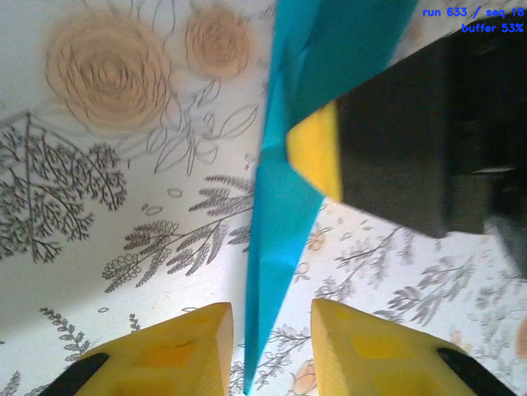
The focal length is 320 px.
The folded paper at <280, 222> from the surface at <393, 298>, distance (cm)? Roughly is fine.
Somewhere around 9 centimeters.

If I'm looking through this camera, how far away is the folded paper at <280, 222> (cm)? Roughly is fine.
Roughly 15 centimeters from the viewpoint.

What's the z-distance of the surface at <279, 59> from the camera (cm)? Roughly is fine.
That's 14 centimeters.

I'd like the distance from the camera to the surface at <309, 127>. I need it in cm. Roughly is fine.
It's roughly 12 centimeters from the lens.

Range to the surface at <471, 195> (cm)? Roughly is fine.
About 10 centimeters.

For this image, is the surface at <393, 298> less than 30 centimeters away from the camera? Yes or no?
Yes

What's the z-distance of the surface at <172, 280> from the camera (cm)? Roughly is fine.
Estimated at 13 centimeters.

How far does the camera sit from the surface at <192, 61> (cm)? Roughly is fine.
Its depth is about 12 centimeters.

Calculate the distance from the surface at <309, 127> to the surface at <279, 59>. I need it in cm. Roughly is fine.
About 4 centimeters.

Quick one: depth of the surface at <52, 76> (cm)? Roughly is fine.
Somewhere near 10 centimeters.

